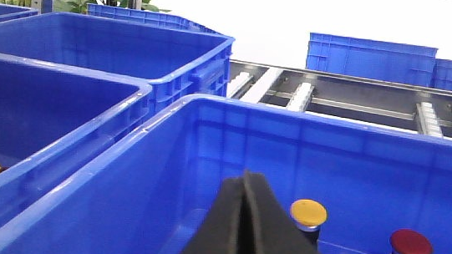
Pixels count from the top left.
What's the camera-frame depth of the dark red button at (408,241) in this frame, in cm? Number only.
40.6

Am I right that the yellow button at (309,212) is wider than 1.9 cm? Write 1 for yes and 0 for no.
1

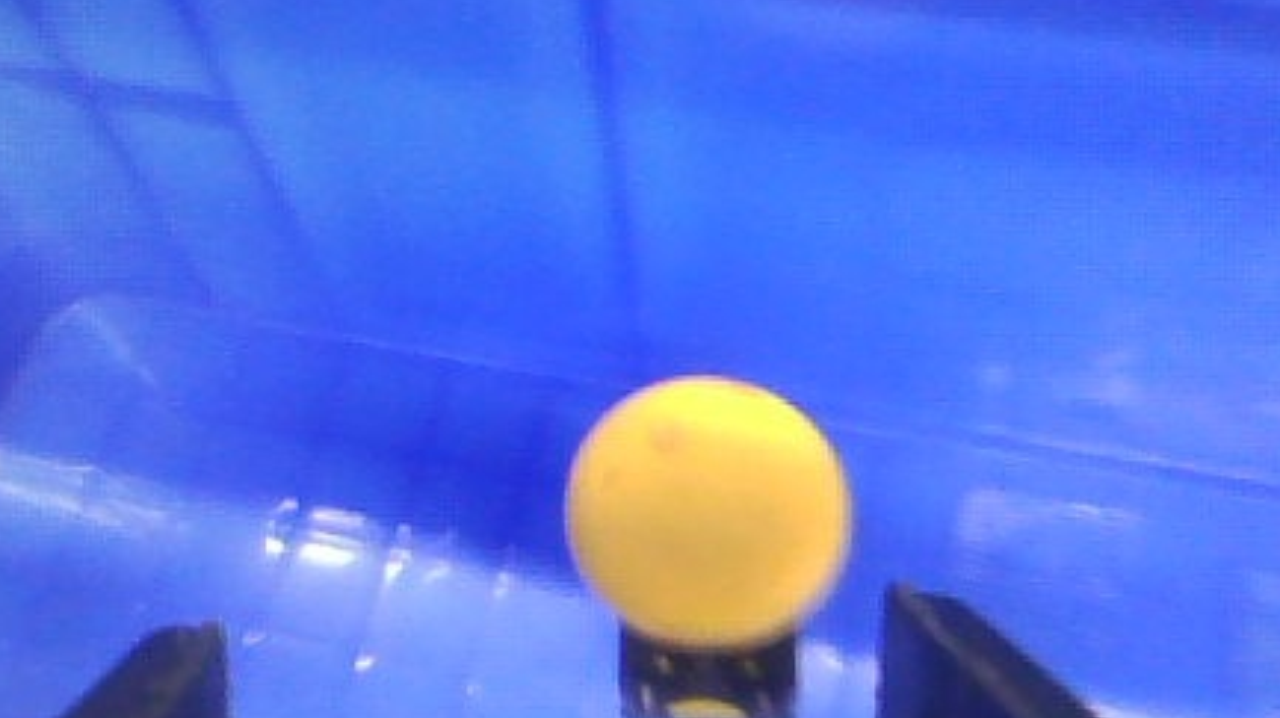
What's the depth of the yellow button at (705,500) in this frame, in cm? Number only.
20.0

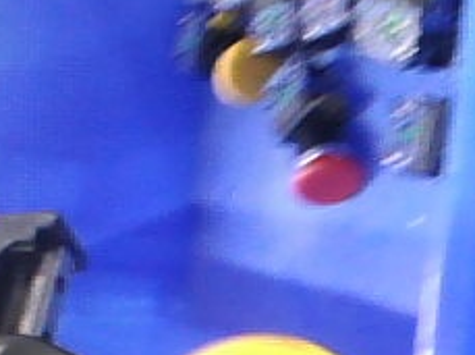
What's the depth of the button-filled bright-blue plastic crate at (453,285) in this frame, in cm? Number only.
24.2

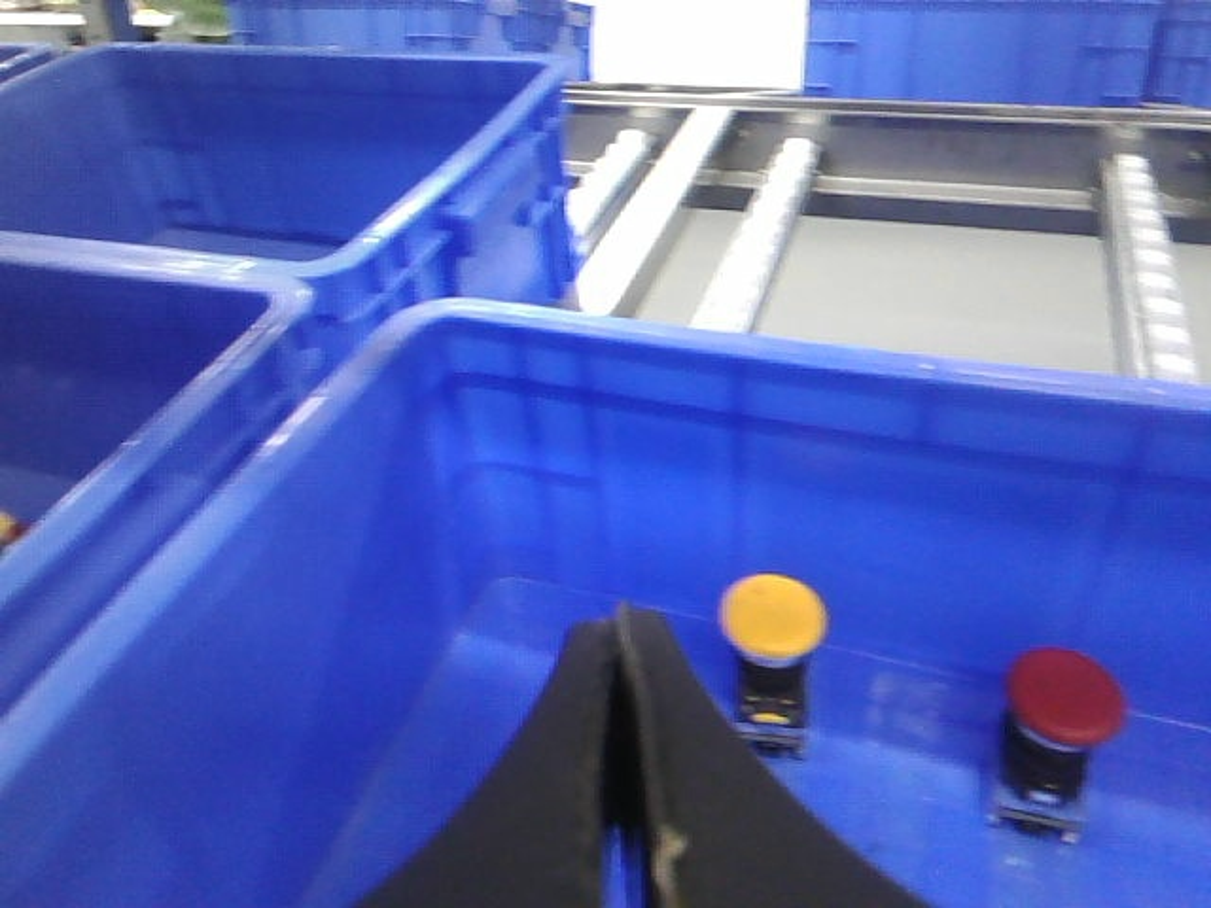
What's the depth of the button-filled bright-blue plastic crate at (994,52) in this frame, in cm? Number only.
118.6

